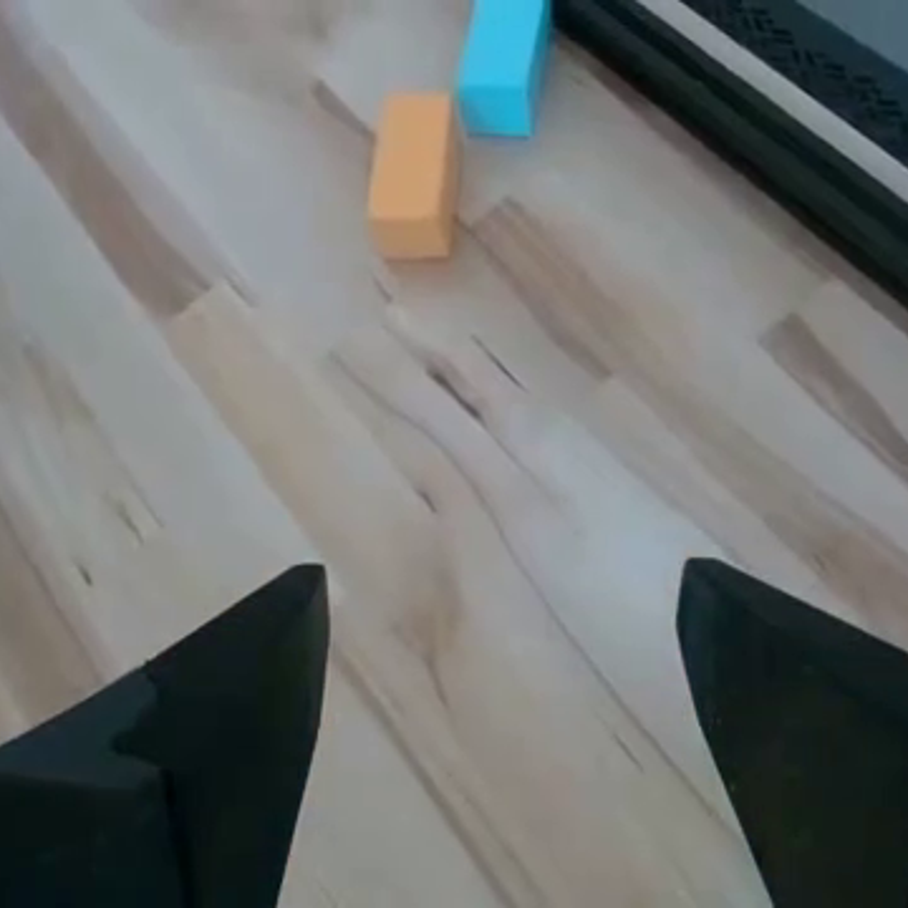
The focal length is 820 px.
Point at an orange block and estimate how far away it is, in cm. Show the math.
Location: (414, 147)
Edge pixels: (413, 94), (413, 258)
Span in the image = 258 - 94 = 164 px
Real span ~ 6.8 cm
Distance = focal length * real span / span in the image = 820 * 6.8 / 164 = 34.0 cm
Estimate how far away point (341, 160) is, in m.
0.370
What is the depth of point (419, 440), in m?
0.321
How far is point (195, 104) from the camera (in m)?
0.397
